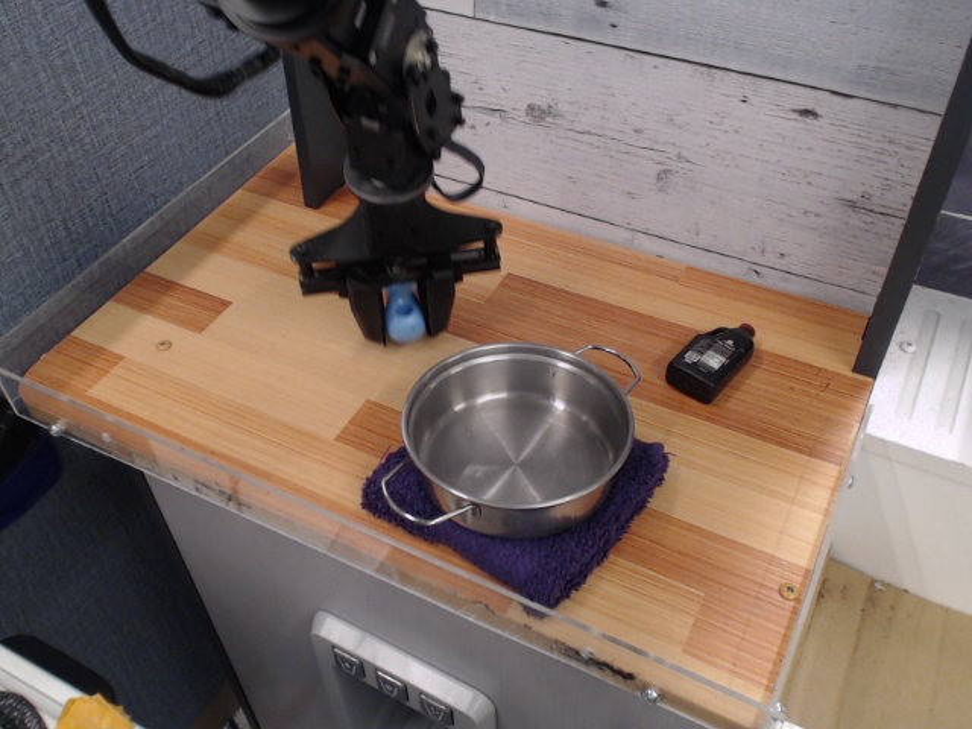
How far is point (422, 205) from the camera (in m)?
0.423
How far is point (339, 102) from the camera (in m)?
0.392
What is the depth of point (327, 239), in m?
0.450
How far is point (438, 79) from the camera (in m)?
0.377
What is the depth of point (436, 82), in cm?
37.6
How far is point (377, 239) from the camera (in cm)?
43.4
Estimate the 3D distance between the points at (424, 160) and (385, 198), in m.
0.027
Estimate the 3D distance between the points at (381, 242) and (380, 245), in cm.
0.2
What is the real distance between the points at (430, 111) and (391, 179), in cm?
3.9
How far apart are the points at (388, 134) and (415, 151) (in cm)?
1.9
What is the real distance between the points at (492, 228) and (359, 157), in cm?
8.3
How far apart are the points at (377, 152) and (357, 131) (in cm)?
1.2
